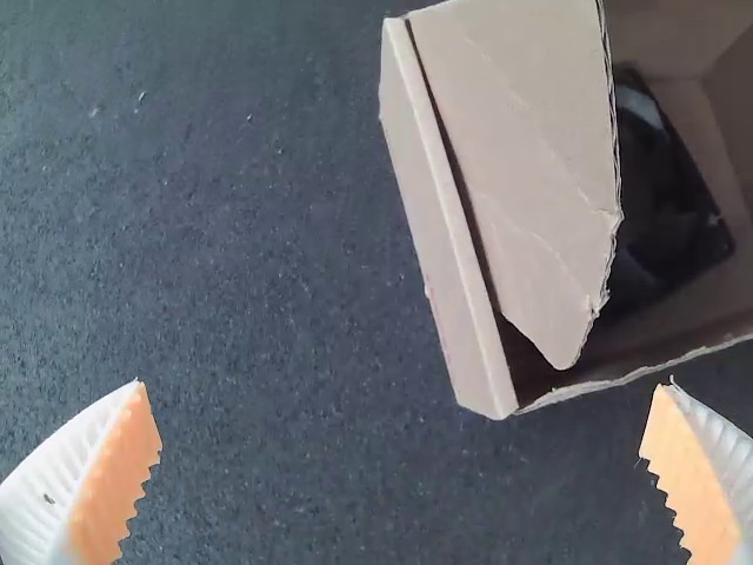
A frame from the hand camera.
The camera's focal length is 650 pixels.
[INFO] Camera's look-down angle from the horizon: 82 deg
